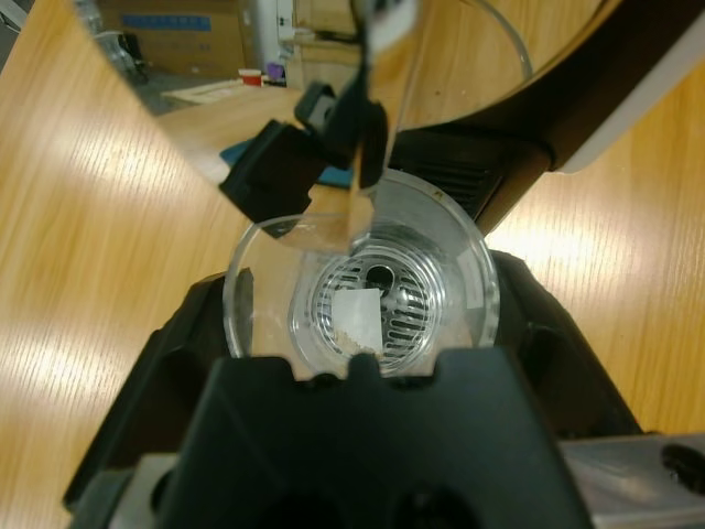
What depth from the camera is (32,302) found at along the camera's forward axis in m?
0.225

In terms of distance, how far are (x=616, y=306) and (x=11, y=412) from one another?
388 mm

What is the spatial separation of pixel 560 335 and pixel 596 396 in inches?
0.58

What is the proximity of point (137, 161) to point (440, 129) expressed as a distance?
24.4 cm

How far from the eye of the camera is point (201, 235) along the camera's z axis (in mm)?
215

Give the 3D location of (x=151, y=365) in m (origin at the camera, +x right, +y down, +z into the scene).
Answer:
(-0.047, 0.018, 0.074)

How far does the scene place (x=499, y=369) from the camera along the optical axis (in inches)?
2.09

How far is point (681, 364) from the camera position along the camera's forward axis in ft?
0.552

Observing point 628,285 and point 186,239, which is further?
point 186,239

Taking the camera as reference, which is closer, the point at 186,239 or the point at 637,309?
the point at 637,309

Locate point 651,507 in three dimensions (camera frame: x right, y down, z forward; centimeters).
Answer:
(3.8, 2.9, 4.1)

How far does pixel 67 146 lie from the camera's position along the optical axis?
23.9cm

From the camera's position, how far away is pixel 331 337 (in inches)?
4.71

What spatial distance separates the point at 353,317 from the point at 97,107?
0.888 feet

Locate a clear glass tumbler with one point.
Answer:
(364, 291)

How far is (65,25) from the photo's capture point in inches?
10.17

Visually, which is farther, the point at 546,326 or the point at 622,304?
the point at 622,304

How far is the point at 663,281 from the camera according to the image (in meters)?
0.175
